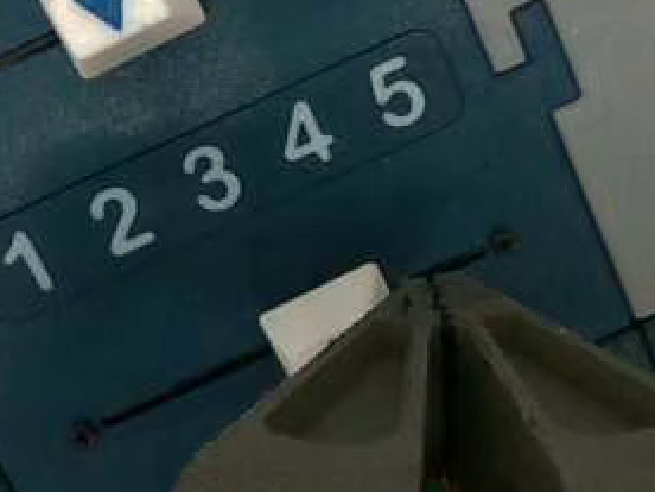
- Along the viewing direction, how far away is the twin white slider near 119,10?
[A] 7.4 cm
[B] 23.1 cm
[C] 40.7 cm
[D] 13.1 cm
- D
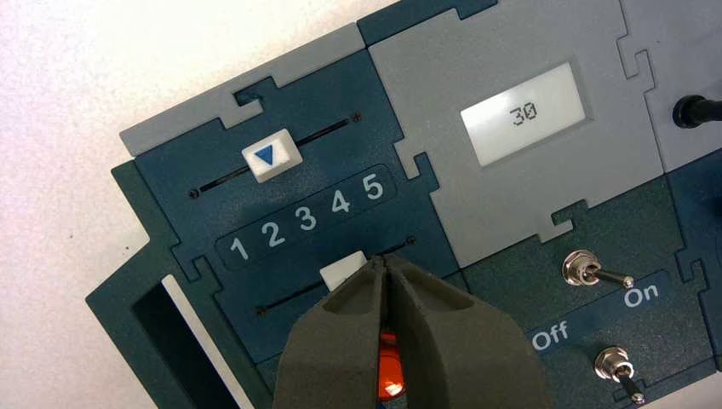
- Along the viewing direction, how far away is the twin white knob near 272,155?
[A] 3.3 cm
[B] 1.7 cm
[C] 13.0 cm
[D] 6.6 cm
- C
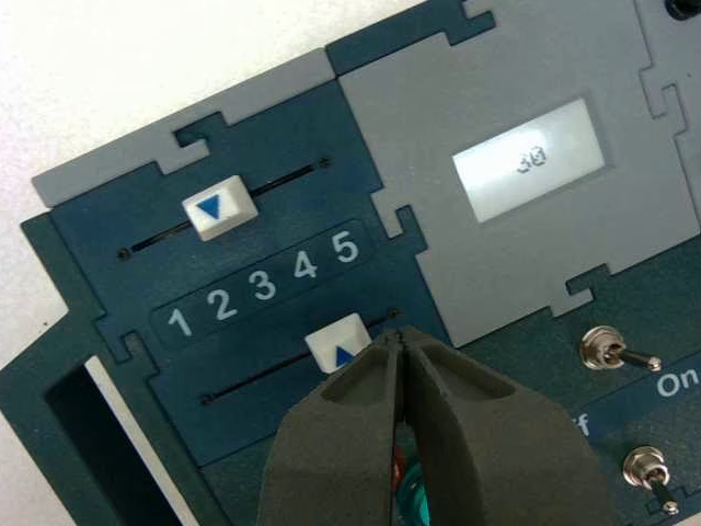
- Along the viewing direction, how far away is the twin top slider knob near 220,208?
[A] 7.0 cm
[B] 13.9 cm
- B
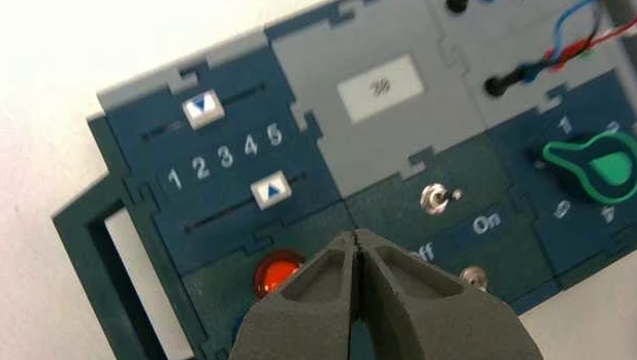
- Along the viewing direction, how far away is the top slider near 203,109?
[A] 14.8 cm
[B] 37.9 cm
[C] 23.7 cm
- C
